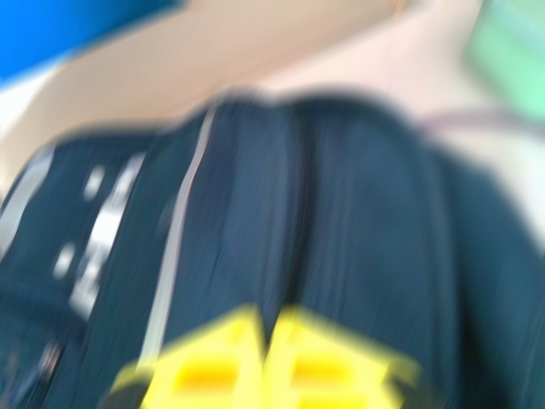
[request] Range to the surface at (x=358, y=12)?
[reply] Roughly 564 mm.
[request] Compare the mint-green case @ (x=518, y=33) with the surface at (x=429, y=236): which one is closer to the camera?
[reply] The surface at (x=429, y=236) is nearer the lens.
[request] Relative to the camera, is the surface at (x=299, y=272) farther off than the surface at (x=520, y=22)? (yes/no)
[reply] no
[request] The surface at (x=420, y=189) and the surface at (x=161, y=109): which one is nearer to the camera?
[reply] The surface at (x=420, y=189) is closer.
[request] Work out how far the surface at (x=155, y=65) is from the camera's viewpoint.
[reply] About 462 mm.
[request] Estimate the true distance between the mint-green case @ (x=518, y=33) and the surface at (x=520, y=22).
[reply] Roughly 11 mm.
